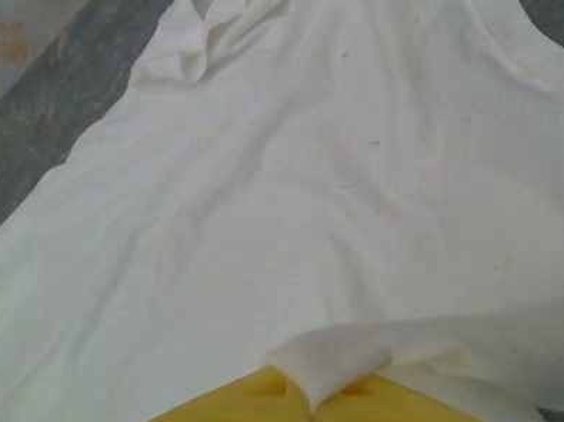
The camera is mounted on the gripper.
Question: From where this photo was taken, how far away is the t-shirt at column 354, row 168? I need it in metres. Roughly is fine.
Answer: roughly 0.35 metres

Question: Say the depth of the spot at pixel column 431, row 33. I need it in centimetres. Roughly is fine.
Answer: roughly 34 centimetres

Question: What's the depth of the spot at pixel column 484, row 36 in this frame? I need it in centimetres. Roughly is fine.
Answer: roughly 32 centimetres

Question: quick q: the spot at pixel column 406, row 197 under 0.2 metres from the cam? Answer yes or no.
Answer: no

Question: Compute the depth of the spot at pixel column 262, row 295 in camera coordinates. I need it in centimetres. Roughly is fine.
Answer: roughly 36 centimetres

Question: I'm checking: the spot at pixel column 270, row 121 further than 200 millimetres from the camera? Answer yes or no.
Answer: yes

